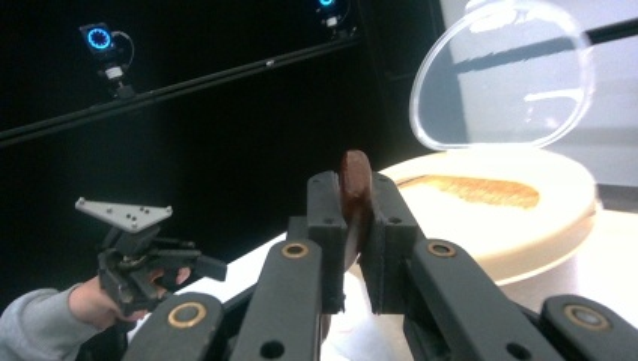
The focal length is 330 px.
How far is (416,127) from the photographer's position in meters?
0.36

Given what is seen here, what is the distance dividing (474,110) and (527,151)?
0.06 metres

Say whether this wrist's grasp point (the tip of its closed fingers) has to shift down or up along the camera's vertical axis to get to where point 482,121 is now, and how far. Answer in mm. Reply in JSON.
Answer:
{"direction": "up", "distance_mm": 61}

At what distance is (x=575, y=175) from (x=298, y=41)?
1.26 metres

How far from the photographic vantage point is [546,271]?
0.643 feet

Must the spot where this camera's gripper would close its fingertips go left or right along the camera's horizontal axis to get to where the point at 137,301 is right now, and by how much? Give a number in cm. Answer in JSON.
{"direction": "left", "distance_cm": 19.6}

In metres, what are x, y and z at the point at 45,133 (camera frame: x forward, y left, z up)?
(0.898, 0.754, 0.130)

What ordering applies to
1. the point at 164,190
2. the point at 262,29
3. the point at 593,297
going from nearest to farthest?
the point at 593,297
the point at 164,190
the point at 262,29

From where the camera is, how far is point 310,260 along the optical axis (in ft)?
0.22

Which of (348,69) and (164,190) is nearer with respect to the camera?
(164,190)

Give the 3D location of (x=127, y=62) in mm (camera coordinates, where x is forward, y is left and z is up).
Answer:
(997, 587, 361)

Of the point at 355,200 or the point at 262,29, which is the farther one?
the point at 262,29

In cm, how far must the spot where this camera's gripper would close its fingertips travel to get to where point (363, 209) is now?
2.4

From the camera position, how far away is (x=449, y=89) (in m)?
0.33

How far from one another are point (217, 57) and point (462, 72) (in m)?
1.02

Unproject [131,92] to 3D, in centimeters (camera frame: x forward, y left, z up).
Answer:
(100.1, 57.5, 27.0)

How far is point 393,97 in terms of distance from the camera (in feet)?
4.99

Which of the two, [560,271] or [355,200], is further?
[560,271]

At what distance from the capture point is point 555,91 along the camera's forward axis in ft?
0.81

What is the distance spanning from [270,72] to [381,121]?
1.859 ft

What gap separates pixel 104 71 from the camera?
968 mm

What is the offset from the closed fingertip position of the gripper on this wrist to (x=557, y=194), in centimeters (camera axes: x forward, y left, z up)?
(10.1, -14.8, -0.3)

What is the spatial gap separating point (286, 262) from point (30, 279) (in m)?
1.23

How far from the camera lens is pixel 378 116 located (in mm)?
1522

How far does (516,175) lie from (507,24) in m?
0.13

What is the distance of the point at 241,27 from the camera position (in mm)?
1186

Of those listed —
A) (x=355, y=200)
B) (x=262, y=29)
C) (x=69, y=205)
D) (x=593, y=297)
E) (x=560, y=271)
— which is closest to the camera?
(x=355, y=200)
